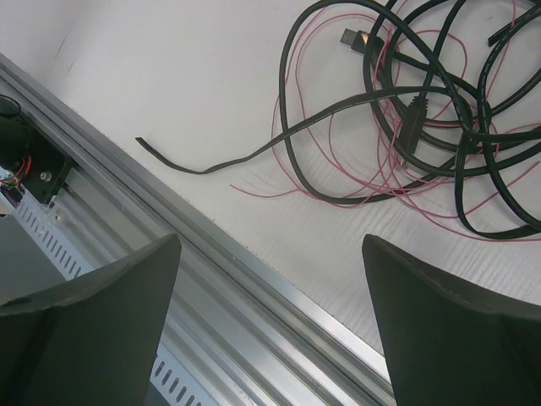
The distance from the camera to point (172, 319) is 32.8 centimetres.
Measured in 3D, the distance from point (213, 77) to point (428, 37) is 20.5 centimetres.
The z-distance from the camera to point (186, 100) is 35.5 centimetres.
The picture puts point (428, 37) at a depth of 26.5 centimetres.
